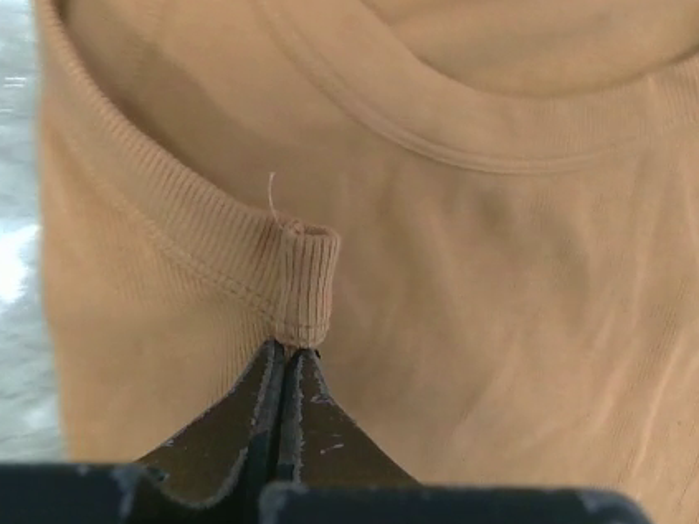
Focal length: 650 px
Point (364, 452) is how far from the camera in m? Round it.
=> 0.09 m
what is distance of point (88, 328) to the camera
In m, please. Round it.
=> 0.18 m
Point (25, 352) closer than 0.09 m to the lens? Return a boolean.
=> False
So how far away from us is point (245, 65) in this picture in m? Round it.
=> 0.18 m
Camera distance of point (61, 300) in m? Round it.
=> 0.18 m
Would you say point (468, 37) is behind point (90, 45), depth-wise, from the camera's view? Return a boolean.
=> True
